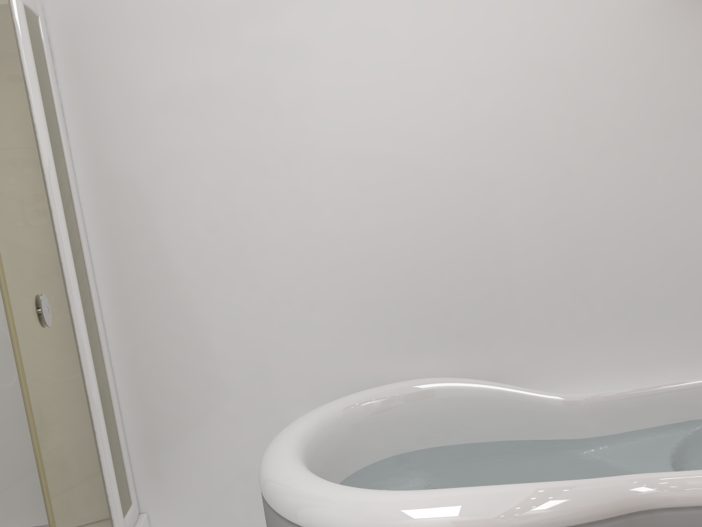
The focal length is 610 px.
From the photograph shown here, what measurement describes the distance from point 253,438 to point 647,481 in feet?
4.69

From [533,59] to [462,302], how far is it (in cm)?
90

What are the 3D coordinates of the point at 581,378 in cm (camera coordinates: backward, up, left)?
(-223, -42, -85)

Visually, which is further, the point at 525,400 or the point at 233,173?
the point at 233,173

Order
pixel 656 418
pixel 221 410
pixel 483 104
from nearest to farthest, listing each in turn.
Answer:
1. pixel 656 418
2. pixel 483 104
3. pixel 221 410

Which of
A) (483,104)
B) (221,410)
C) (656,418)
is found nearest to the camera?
(656,418)

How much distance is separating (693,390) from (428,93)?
1.33 metres

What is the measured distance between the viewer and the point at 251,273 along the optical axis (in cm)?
228

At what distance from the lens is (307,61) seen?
2.19 meters

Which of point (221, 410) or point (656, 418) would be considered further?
point (221, 410)

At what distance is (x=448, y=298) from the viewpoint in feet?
7.34

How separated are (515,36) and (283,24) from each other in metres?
0.82

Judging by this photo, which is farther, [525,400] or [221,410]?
[221,410]

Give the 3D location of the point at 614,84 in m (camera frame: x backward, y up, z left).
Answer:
(-2.13, 0.63, -0.92)

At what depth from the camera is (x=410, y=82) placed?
2.17 meters

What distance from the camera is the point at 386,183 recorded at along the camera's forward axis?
221 cm

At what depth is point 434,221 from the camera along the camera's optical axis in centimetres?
221

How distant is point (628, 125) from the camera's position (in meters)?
2.14

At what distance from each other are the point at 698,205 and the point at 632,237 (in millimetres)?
251

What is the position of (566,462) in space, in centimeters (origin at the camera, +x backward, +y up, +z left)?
(-183, -60, -65)

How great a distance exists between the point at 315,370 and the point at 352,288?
343mm

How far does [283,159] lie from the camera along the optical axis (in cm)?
223

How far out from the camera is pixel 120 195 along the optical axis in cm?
228
